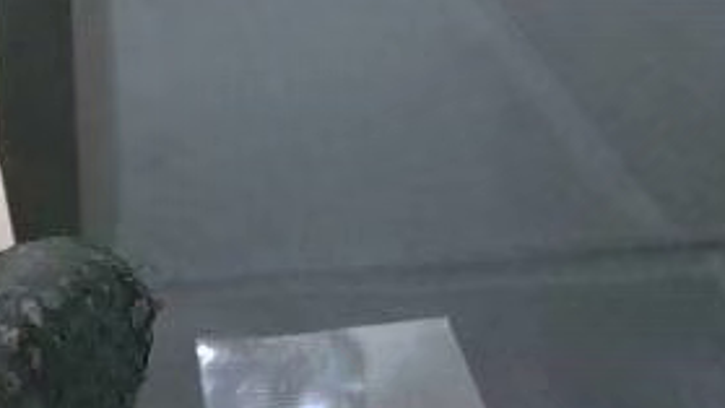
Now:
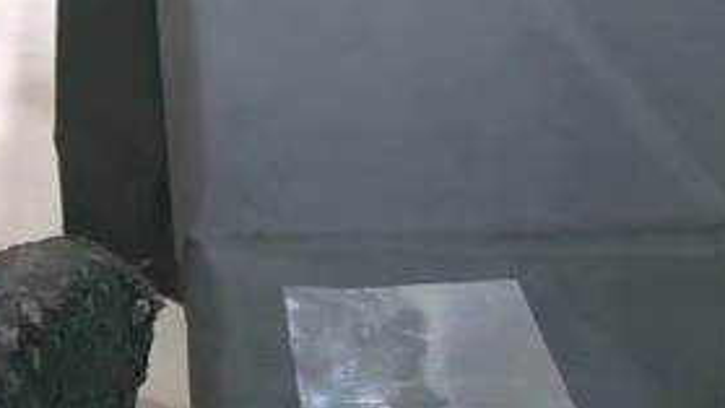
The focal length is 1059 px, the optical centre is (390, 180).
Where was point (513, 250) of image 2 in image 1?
[444, 285]
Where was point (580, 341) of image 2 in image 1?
[513, 383]
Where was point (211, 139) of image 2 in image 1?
[126, 176]
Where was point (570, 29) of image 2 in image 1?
[504, 41]
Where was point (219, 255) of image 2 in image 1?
hidden
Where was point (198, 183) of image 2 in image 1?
[111, 225]
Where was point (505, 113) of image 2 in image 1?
[436, 134]
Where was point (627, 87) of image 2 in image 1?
[563, 100]
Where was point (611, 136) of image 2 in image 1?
[546, 154]
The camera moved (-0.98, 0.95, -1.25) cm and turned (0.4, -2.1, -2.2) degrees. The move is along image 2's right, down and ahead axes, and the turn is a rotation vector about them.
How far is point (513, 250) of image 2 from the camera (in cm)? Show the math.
In image 1: (444, 285)
Lens distortion: small
Without the rotation = (444, 285) rotated by (-0.4, 2.1, 2.2) degrees = (479, 295)
Disparity in y = 295 - 250 = 45 px
Pixels from centre = 295 - 180 = 115 px
Depth = (focal length * move down - pixels from centre * move ahead) / disparity = (1059 * 0.95 - 115 * (-1.25)) / 45 = (1006.05 - (-143.75)) / 45 = 1149.8 / 45 = 25.6 cm
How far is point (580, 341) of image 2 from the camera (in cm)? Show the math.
In image 1: (513, 383)
Lens distortion: small
Without the rotation = (513, 383) rotated by (-0.4, 2.1, 2.2) degrees = (545, 397)
Disparity in y = 397 - 341 = 56 px
Pixels from centre = 397 - 180 = 217 px
Depth = (focal length * move down - pixels from centre * move ahead) / disparity = (1059 * 0.95 - 217 * (-1.25)) / 56 = (1006.05 - (-271.25)) / 56 = 1277.3 / 56 = 22.8 cm
